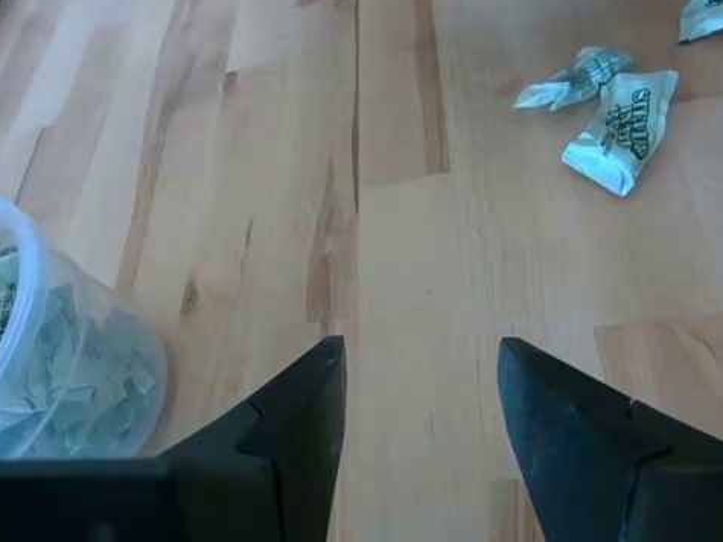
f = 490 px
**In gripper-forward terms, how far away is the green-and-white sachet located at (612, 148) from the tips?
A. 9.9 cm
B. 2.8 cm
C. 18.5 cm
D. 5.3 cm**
A

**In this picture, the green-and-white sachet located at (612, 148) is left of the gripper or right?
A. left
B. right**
B

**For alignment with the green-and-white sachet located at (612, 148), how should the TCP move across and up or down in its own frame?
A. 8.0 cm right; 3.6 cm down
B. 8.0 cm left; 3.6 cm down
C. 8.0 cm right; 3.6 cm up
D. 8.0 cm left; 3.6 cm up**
C

